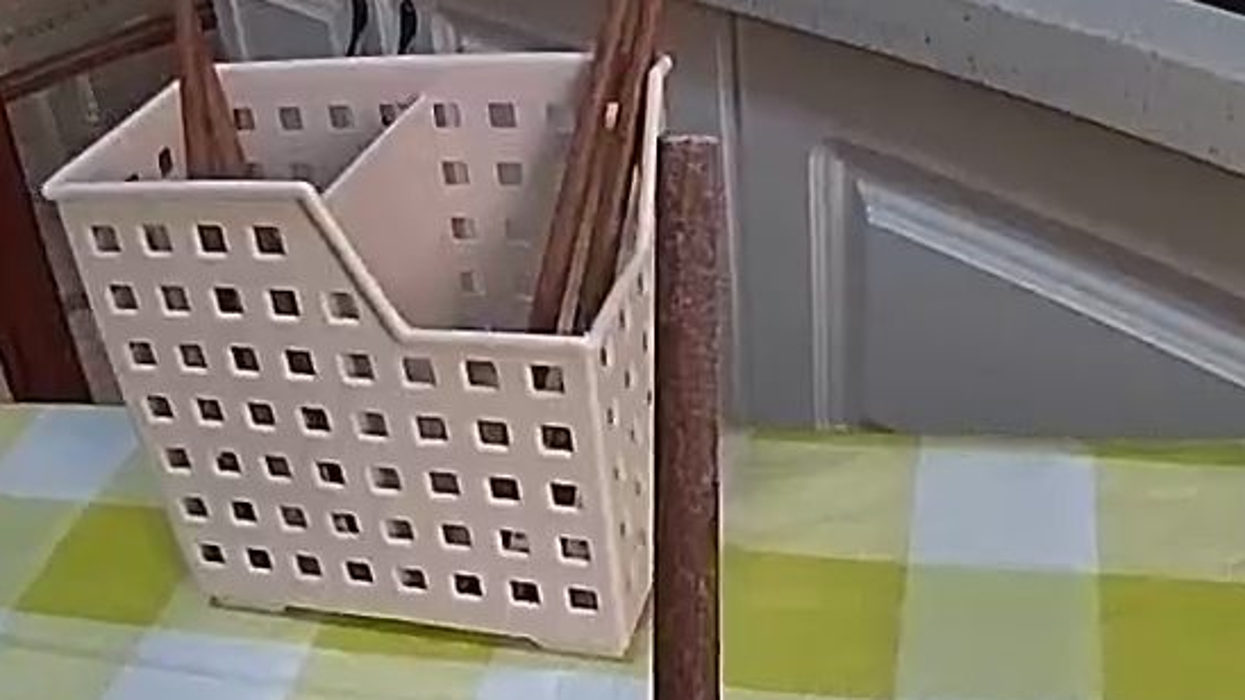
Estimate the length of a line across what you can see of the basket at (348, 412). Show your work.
Real span ≈ 16.1 cm
Edge pixels: (340, 615), (358, 61)
Span in pixels = √((358 − 340)² + (615 − 61)²) = 554 px
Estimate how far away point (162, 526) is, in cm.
45.8
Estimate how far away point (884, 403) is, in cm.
77.5
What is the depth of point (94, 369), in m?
1.55
